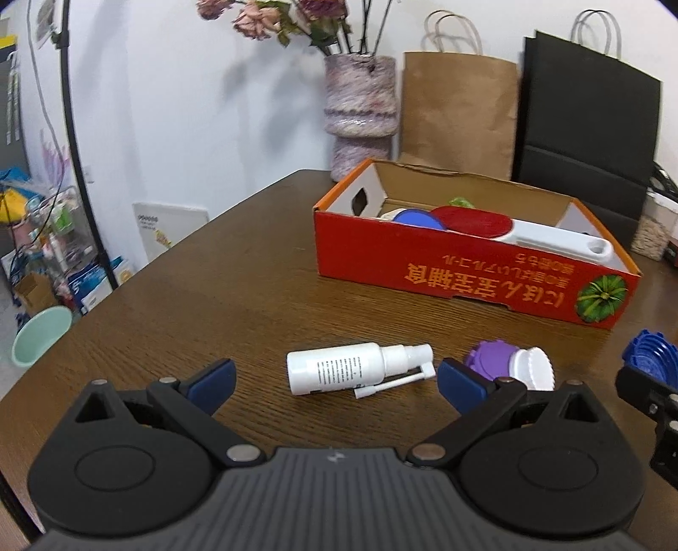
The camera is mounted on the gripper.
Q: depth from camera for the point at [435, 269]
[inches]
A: 10.5 in
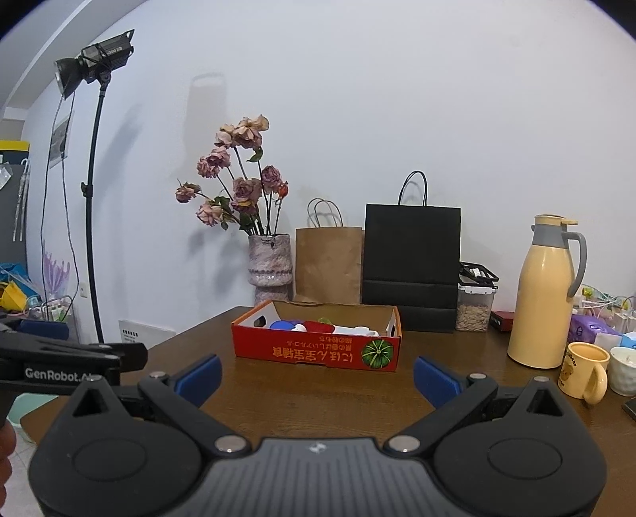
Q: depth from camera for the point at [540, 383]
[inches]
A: 2.8 in
